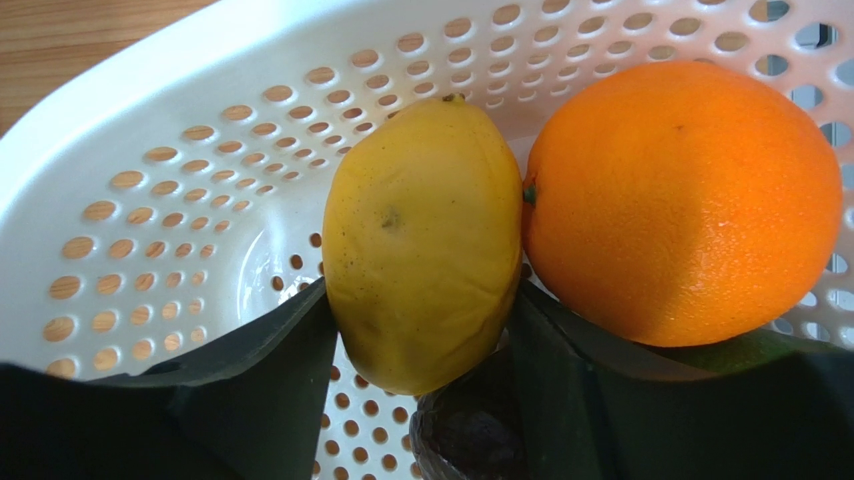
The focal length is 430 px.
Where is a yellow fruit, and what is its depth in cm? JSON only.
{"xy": [421, 221], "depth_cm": 10.5}
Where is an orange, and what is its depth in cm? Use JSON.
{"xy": [681, 199], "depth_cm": 9.3}
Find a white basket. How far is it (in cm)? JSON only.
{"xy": [151, 151], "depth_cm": 10.3}
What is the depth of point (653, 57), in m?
0.121
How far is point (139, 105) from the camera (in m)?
0.087
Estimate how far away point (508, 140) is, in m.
0.164
